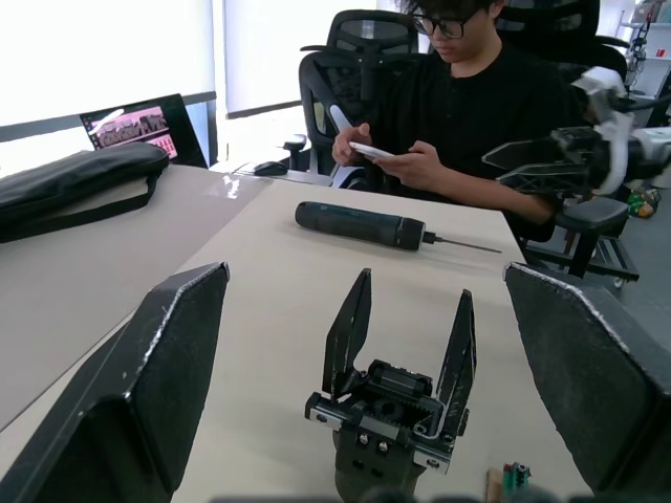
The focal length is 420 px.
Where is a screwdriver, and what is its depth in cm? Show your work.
Pixel: (392, 231)
Opposite edges: (295, 211), (500, 252)
Size in the image = √((500 − 295)² + (252 − 211)²) = 209 px
Actual size ≈ 27.5 cm
Distance = focal length × actual size ÷ size in the image = 420 × 27.5 ÷ 209 = 55.3 cm
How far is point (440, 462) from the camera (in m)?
0.192
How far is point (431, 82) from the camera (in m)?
0.926
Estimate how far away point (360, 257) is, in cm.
50.0
